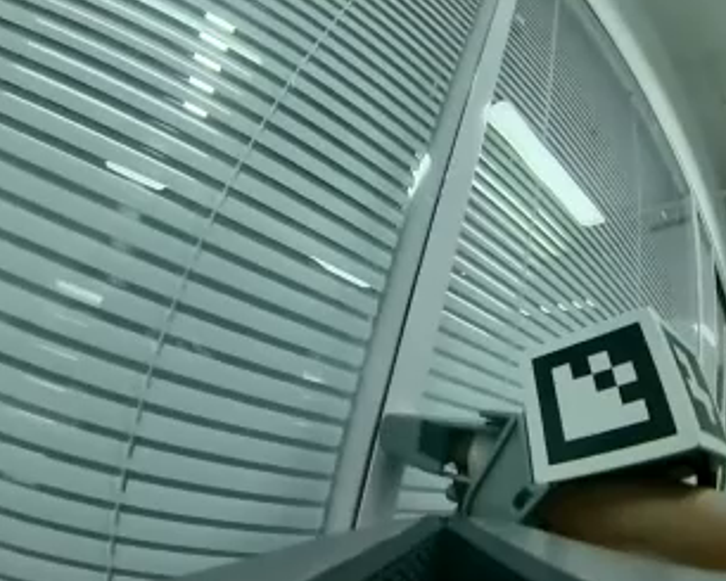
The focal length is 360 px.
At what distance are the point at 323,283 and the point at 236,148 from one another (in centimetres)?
12.5

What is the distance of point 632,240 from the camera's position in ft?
2.138

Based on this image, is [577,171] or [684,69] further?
[684,69]

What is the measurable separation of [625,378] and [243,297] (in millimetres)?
240

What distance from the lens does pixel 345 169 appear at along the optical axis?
1.061ft

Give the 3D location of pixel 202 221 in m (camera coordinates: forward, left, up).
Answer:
(0.255, 0.113, 0.050)

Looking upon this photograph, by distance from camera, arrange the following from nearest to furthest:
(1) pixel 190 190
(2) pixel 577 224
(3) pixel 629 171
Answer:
(1) pixel 190 190
(2) pixel 577 224
(3) pixel 629 171

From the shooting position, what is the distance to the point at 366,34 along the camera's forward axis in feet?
1.185

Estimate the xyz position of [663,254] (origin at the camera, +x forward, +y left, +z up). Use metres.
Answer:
(0.764, -0.799, 0.128)

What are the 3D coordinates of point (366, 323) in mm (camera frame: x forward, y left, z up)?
(306, -3, -28)

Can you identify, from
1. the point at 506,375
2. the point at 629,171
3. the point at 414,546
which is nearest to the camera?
the point at 414,546

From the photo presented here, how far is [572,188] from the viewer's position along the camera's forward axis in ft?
1.763

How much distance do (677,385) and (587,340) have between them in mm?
42

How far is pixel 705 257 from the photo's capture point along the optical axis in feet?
3.582

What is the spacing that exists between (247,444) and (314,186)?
0.207m

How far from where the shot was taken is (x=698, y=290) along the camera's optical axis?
871 millimetres

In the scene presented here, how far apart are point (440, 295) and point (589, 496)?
0.224 m

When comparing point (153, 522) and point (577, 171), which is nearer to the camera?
point (153, 522)

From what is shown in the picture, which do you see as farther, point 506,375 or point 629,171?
point 629,171

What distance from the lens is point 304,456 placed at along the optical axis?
0.256 metres

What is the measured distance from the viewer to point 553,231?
48.2 cm

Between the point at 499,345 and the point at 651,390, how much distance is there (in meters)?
0.287

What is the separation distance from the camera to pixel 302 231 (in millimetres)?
293
